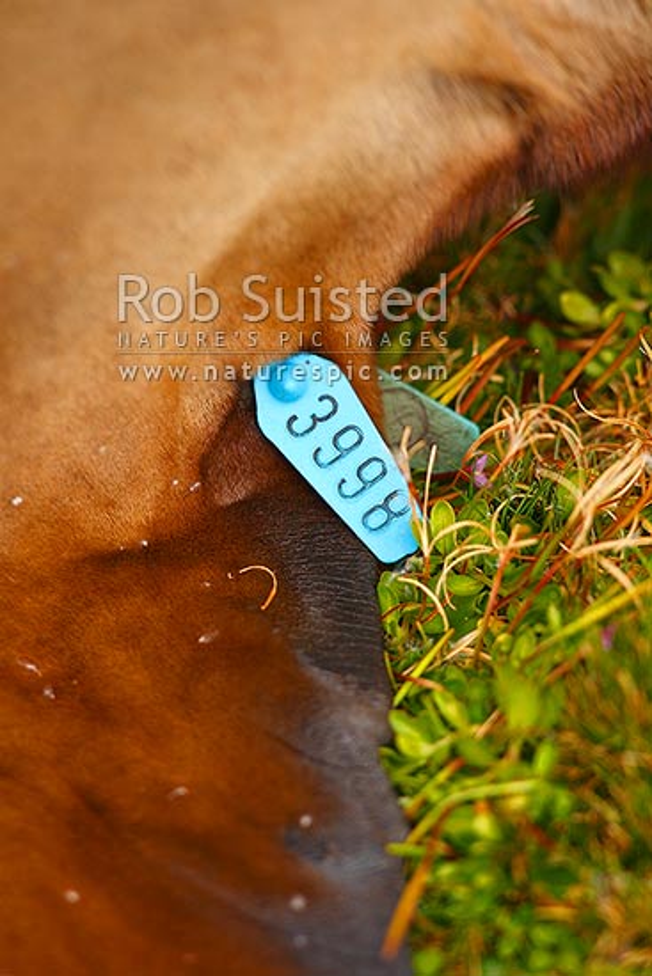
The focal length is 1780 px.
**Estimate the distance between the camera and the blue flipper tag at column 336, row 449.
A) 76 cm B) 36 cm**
B

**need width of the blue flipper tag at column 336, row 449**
2 cm.

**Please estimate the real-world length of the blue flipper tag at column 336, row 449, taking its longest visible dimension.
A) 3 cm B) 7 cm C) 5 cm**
C

